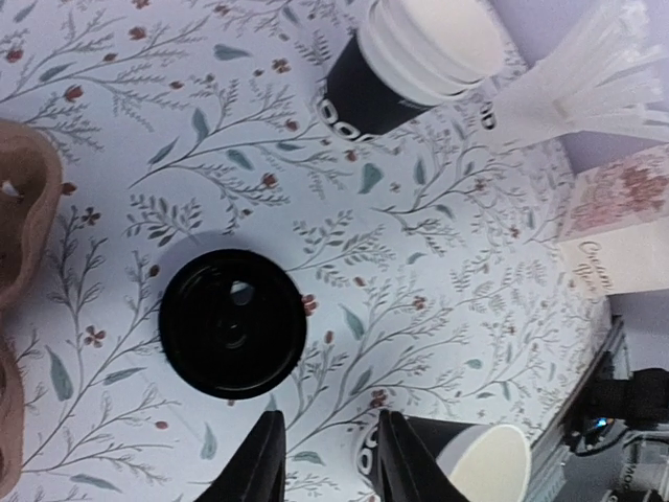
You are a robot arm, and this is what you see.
depth check: pixel (528,365) vs pixel (201,205), which is farther
[a] pixel (201,205)
[b] pixel (528,365)
b

depth check: pixel (339,252) vs pixel (599,158), which is farther
[a] pixel (339,252)
[b] pixel (599,158)
b

depth check: pixel (538,345) vs pixel (114,154), which is farther
[a] pixel (538,345)
[b] pixel (114,154)
a

I want to know how far pixel (155,147) is from the camera.
[a] 204.5 cm
[b] 46.1 cm
[c] 97.1 cm
[d] 21.9 cm
d

dist pixel (339,252) to pixel (155,147)?
[a] 31.6 cm
[b] 15.5 cm
[c] 64.4 cm
b

What is the Euclidean distance between pixel (114,154) and pixel (528,365)?
[a] 45.4 cm
[b] 68.8 cm
[c] 30.0 cm
[d] 104.2 cm
a

